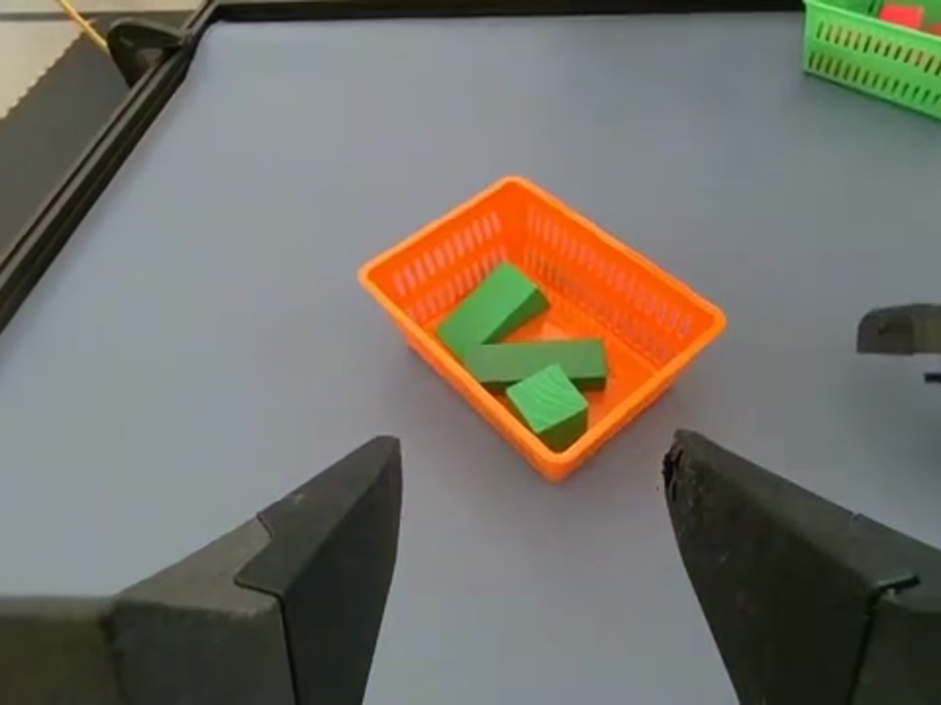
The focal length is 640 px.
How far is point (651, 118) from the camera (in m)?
0.477
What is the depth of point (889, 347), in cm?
26.9
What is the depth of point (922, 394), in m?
0.326
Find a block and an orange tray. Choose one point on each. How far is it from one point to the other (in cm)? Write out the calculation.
Block: pixel (502, 304), depth ≈ 35.8 cm
Orange tray: pixel (620, 302), depth ≈ 34.0 cm
Gap across the image ≈ 6.2 cm
Depth gap = 35.8 - 34.0 = 1.8 cm
Distance = √(gap across the image² + depth gap²) = √(6.2² + 1.8²) = 6.5 cm
